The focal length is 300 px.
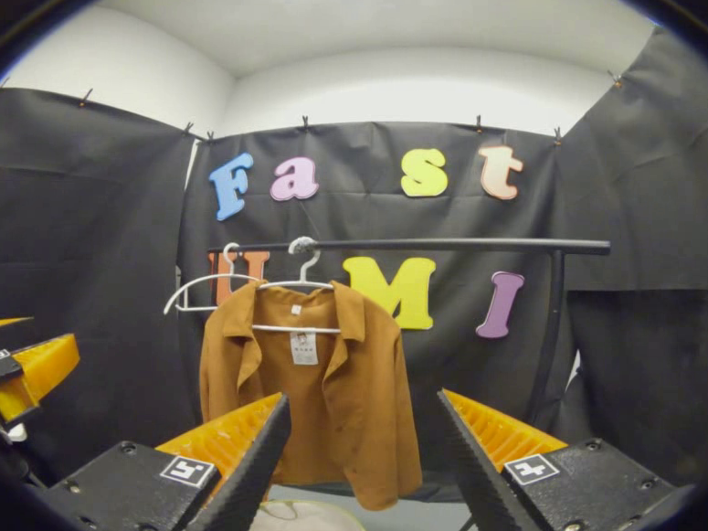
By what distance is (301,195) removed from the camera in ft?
3.829

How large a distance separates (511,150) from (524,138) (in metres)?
0.126

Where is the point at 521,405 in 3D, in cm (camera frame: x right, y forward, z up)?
(66.0, 89.1, -61.2)

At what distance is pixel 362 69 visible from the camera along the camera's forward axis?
1614 mm

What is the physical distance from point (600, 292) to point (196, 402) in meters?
1.687

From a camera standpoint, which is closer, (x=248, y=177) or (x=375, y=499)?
(x=375, y=499)

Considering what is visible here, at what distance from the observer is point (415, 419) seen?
0.954 m

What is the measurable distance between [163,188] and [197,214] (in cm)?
22.4

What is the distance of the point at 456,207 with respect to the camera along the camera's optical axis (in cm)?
105.5

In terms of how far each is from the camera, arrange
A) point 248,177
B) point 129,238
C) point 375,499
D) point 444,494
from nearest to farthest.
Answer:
point 375,499, point 444,494, point 129,238, point 248,177

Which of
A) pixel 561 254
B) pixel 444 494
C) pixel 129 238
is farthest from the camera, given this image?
pixel 129 238

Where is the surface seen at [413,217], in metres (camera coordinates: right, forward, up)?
(0.223, 1.079, 0.209)

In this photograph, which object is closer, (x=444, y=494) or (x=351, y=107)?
(x=444, y=494)

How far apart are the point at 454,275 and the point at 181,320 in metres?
1.163

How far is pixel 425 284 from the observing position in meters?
1.006

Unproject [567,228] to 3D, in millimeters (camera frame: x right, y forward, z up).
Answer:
(830, 915, 182)

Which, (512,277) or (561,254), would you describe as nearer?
(561,254)

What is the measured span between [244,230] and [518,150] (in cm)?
124.5

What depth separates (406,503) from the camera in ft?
2.668

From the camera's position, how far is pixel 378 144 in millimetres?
1152

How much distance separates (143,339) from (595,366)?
5.504 ft

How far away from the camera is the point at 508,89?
1345mm

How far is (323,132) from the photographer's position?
3.962 ft
